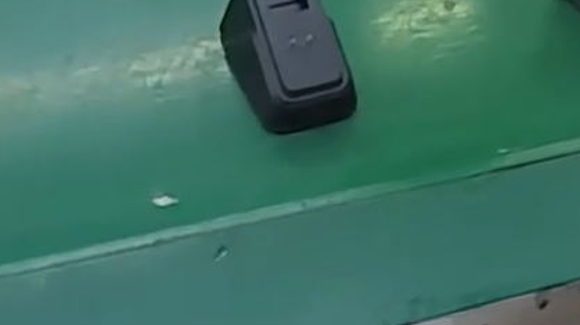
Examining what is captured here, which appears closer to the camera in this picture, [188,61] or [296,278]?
[296,278]

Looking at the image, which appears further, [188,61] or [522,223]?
[188,61]

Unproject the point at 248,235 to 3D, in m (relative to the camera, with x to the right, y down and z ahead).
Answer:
(-0.015, 0.027, 0.305)

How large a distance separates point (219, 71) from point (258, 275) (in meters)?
0.10

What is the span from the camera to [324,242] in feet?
1.03

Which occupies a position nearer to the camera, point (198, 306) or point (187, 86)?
point (198, 306)

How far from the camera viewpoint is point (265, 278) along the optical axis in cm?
30.3

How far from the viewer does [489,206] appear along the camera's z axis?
319 mm

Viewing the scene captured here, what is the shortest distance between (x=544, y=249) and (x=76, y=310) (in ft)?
0.56

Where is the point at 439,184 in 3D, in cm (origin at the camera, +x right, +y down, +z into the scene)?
(5.9, 0.9, 32.2)

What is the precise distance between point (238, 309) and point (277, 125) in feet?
0.26

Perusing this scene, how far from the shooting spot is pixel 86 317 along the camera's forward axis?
27.4cm

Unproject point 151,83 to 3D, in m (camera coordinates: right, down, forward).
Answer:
(-0.059, -0.033, 0.346)

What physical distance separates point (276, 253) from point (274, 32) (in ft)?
0.29

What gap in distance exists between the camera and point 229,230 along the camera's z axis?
303mm

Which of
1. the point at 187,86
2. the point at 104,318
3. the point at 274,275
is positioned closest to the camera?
the point at 104,318

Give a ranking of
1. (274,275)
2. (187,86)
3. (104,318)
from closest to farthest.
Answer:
1. (104,318)
2. (274,275)
3. (187,86)

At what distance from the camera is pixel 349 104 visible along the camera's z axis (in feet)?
1.11

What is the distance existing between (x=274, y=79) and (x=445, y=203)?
83 mm

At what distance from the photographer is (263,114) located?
33.2 cm

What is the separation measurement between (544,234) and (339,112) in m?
0.09

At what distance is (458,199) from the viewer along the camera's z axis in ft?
1.05

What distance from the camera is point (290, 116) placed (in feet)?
1.08
